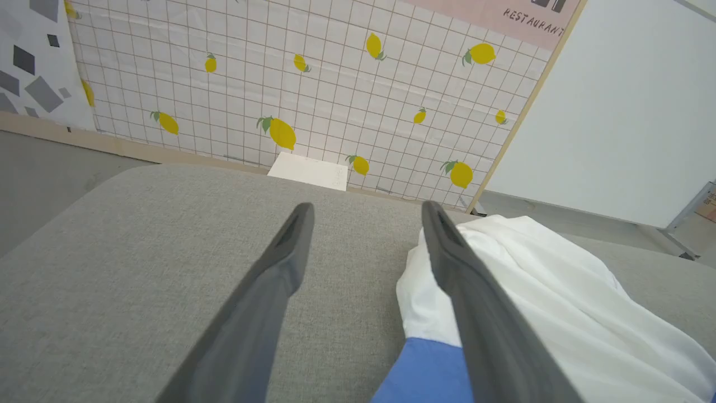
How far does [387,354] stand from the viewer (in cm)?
20.4

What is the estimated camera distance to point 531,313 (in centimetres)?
22.2

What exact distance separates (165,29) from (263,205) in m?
0.683

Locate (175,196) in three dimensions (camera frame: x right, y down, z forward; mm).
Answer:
(-203, 5, 304)

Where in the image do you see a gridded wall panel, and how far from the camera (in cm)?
(313, 73), 75.0 cm

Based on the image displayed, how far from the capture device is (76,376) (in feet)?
0.494

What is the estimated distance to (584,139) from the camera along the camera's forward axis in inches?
41.30

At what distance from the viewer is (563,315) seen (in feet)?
0.746

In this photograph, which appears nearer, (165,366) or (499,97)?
(165,366)

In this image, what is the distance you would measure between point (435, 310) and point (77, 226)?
32.2cm

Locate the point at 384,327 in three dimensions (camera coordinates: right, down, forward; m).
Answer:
(0.022, 0.110, 0.221)

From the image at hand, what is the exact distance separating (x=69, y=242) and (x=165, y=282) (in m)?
0.099

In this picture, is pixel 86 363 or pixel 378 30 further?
pixel 378 30

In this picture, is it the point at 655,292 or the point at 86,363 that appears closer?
the point at 86,363

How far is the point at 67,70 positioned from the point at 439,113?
107.3 centimetres

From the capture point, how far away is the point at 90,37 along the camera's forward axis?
690 mm

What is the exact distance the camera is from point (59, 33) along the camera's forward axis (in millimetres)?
678

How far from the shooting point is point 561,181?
1.152 meters
